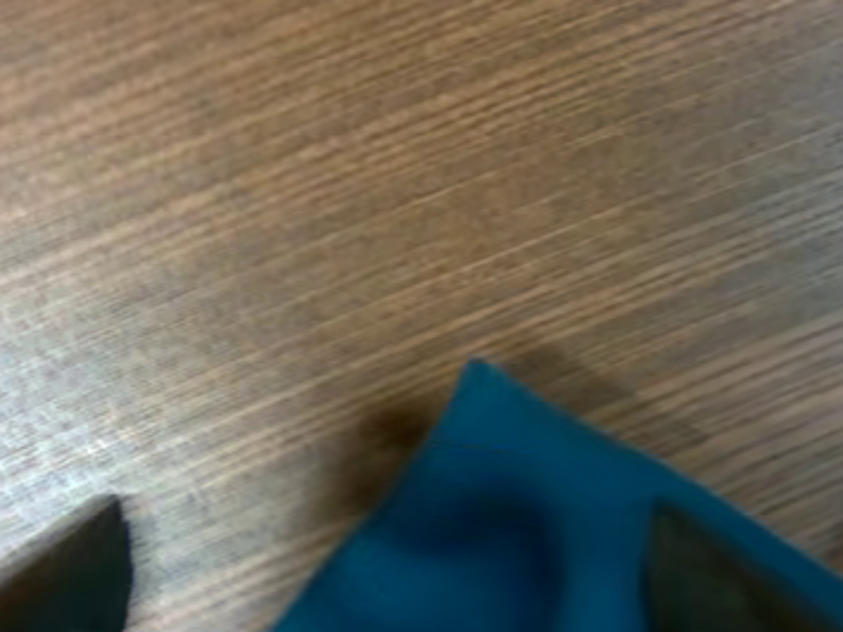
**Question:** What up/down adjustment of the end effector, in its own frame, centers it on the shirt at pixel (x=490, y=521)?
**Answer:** down by 1.0 in

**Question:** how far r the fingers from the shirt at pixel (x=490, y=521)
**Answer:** 1.7 in

